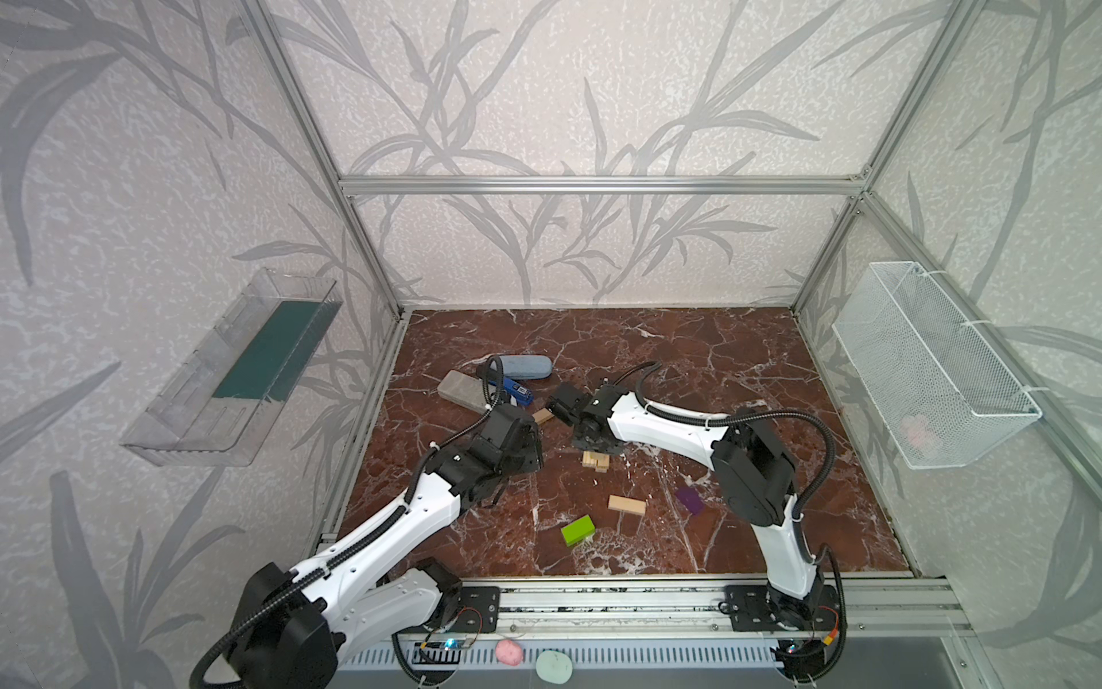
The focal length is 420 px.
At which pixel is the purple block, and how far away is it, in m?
(694, 502), 0.879 m
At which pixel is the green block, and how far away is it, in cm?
(581, 529), 82.6 cm
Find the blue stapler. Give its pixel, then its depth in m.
(489, 375), 1.039 m
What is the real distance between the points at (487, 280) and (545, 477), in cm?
59.1
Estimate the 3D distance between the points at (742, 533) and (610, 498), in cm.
26.9
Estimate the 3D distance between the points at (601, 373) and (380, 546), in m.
0.705
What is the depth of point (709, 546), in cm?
82.7
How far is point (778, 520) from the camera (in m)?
0.529
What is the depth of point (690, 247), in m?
1.138
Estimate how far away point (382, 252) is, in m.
1.124
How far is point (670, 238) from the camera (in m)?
1.111
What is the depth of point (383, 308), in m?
1.231
